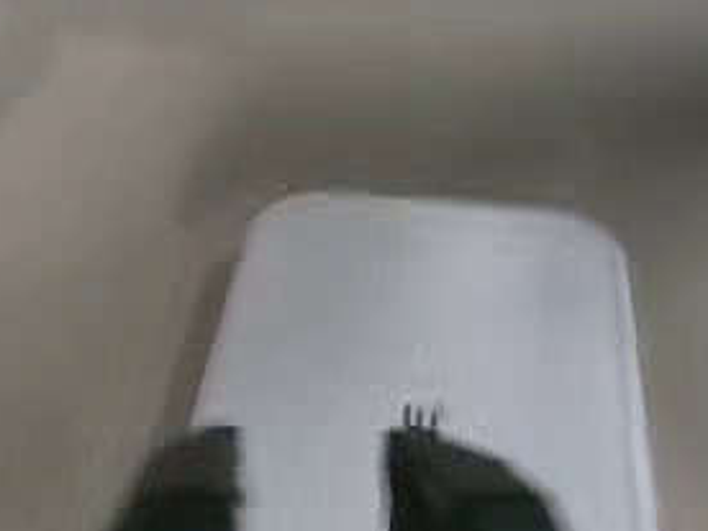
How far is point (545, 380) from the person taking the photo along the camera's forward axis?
0.182 meters

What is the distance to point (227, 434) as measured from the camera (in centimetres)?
10.0

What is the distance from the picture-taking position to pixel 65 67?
0.279 metres

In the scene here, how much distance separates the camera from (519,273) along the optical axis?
200 millimetres

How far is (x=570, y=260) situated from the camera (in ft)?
0.670

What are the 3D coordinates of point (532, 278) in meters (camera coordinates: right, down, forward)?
(0.034, 0.003, 0.199)

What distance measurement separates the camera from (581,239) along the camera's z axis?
0.209 metres

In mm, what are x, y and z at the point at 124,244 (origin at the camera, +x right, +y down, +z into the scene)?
(-53, -5, 231)

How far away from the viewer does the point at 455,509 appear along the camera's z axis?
76 millimetres

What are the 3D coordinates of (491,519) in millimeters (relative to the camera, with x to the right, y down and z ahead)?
(10, 19, 74)

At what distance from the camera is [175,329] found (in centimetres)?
21.1

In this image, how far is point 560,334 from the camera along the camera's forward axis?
19.0 cm
